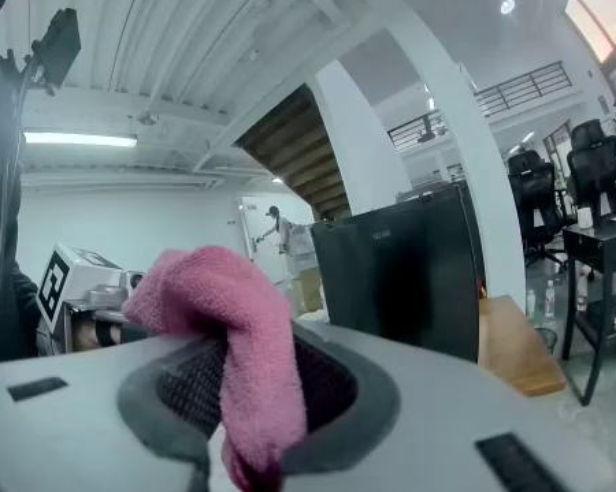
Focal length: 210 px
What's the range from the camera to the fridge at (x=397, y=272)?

0.53 meters.

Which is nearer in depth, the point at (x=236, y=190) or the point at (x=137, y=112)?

The point at (x=137, y=112).

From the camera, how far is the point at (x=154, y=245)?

2.64 meters.

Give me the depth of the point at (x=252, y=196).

4.38 meters.

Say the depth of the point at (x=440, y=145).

5.55 meters.

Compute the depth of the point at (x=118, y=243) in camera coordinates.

2.19 meters.

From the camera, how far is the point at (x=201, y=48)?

1.11 meters.

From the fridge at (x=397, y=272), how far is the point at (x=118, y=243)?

3.34 meters.

